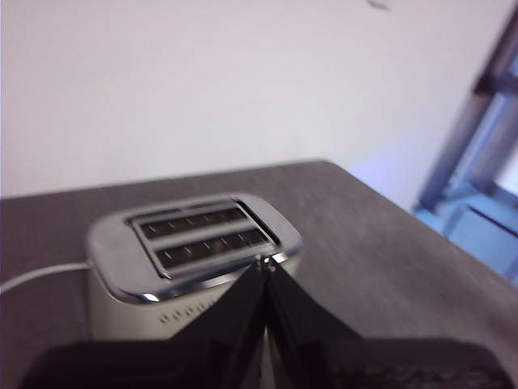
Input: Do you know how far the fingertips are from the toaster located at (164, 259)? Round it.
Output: 0.29 metres
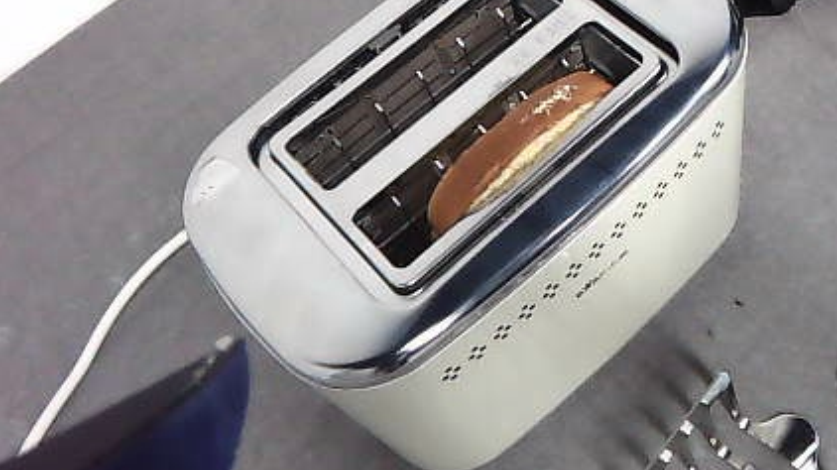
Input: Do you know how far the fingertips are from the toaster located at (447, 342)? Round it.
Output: 0.22 metres
